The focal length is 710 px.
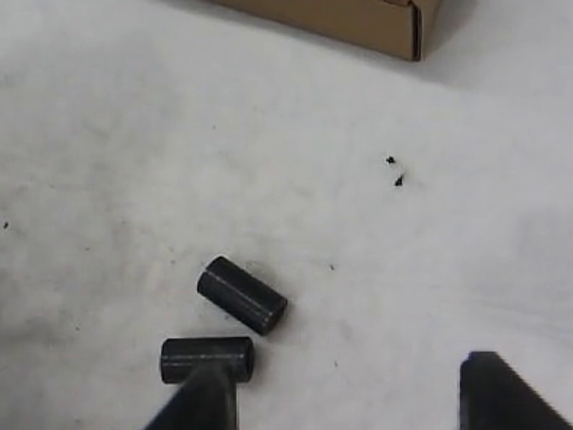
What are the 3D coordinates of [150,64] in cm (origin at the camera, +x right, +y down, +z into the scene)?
(-6.1, -6.7, 32.2)

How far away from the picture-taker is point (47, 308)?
0.308m

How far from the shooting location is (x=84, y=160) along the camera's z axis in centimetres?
31.8

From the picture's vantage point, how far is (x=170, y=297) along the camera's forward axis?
30.1cm

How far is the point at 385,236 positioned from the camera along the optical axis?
0.292 m

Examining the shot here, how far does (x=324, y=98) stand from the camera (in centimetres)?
30.7

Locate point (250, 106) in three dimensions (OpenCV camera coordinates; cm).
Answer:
(-1.6, -4.7, 31.2)

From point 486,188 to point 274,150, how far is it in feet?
0.299

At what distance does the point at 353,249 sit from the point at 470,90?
0.085 meters

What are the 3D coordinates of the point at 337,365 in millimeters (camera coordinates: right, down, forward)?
(20, 60, 285)

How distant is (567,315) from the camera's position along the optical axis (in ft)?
0.901

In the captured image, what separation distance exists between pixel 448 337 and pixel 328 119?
0.104 metres

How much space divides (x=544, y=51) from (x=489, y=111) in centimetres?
3.6

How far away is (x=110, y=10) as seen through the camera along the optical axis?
13.00 inches

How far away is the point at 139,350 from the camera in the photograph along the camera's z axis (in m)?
0.299

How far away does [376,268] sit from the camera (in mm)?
290

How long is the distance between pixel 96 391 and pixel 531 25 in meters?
0.238

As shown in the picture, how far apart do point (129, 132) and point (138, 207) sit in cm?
3.4
